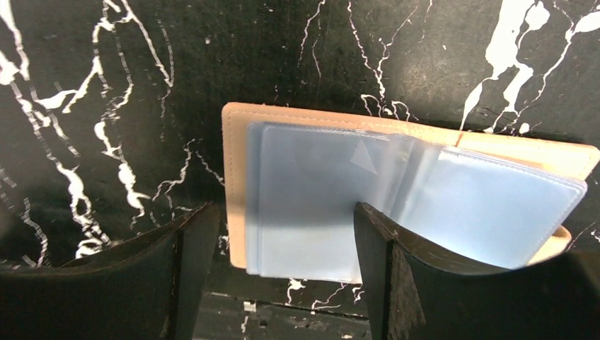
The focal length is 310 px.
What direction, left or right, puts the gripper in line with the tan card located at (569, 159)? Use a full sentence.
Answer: In this image, the tan card located at (569, 159) sits on the gripper's right.
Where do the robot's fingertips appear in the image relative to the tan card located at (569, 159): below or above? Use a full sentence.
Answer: In the image, the robot's fingertips are below the tan card located at (569, 159).
